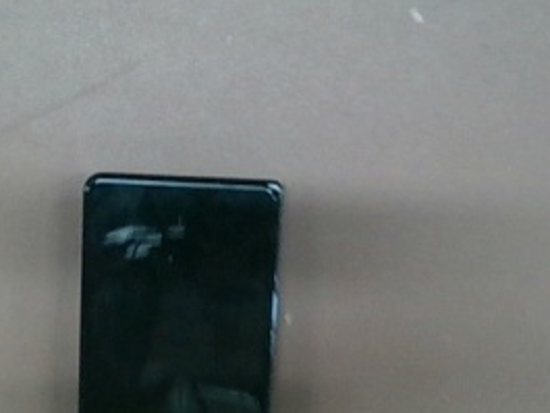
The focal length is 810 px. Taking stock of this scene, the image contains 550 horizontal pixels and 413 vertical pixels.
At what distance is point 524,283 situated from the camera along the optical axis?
30.4cm

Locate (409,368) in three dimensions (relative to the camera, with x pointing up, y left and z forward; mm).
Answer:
(-61, -51, 306)

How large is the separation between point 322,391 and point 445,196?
0.283 feet

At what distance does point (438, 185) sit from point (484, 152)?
20mm

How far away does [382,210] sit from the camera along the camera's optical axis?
299mm

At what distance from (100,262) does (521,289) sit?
0.511 ft

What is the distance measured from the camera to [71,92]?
0.29 metres

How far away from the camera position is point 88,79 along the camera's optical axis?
28.8 cm

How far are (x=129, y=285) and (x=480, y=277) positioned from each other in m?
0.13

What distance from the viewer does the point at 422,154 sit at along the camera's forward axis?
0.30m

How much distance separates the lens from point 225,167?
0.967 ft

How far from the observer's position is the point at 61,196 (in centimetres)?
29.2

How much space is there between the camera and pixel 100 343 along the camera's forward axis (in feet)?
0.94

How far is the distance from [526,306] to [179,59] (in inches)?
6.20

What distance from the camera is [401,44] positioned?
0.29 metres

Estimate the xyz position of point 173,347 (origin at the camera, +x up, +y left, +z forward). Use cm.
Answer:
(-5.1, 3.7, 28.7)

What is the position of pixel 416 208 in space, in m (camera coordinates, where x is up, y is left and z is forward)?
(-0.001, -0.051, 0.300)

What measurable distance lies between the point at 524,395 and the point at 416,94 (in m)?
0.12
